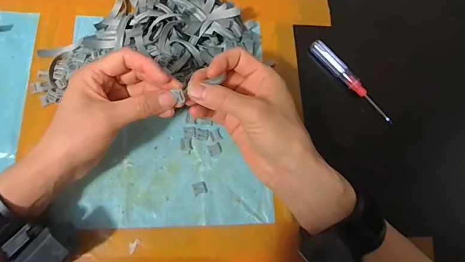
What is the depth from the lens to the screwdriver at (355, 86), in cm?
40.2
